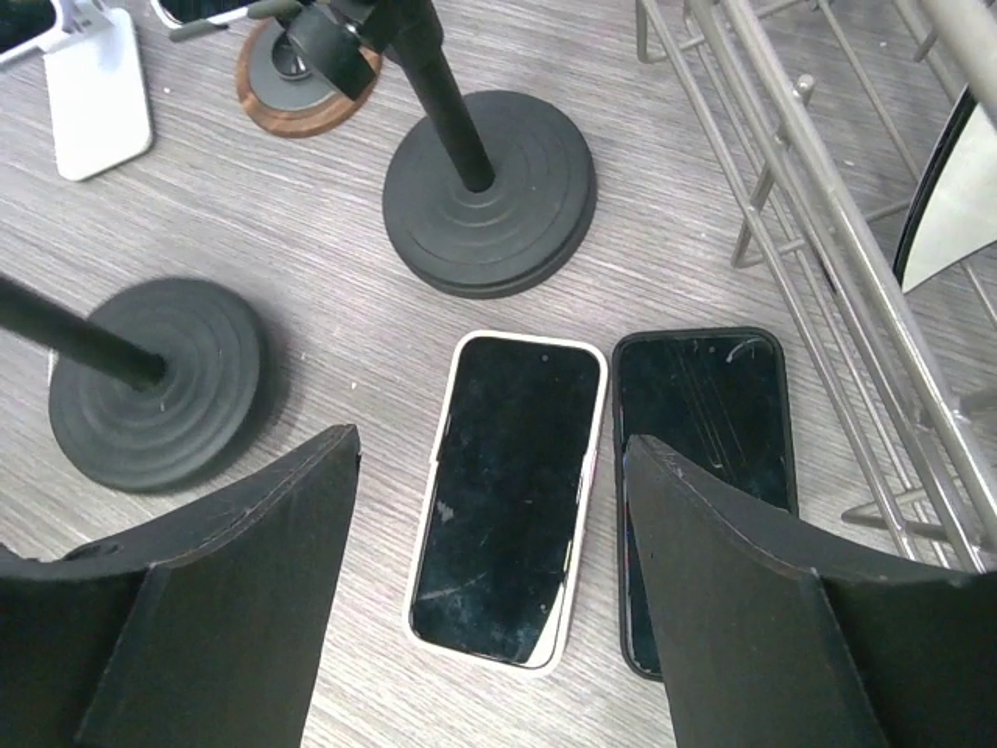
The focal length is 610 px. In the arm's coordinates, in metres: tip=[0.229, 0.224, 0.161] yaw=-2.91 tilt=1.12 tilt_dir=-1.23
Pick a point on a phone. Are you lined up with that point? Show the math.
Phone: pixel (496, 553)
Spot straight below the gripper: (563, 479)
Gap right in the image: about -0.031 m
Gap up in the image: about -0.033 m
Image right, in the arm's axes = (cos(yaw), sin(yaw)) = (cos(-2.91), sin(-2.91)) = (-0.973, -0.230)
Image up, in the arm's axes = (-sin(yaw), cos(yaw)) = (0.230, -0.973)
Move = gap right * image right + gap up * image up = -0.031 * (-0.973, -0.230) + (-0.033) * (0.230, -0.973) = (0.023, 0.039) m
Goal = tip + move = (0.229, 0.224) + (0.023, 0.039) = (0.252, 0.263) m
Distance to move = sqrt(0.023^2 + 0.039^2) = 0.045 m
Lined up (within 0.02 m)? 0.045 >= 0.02, so no
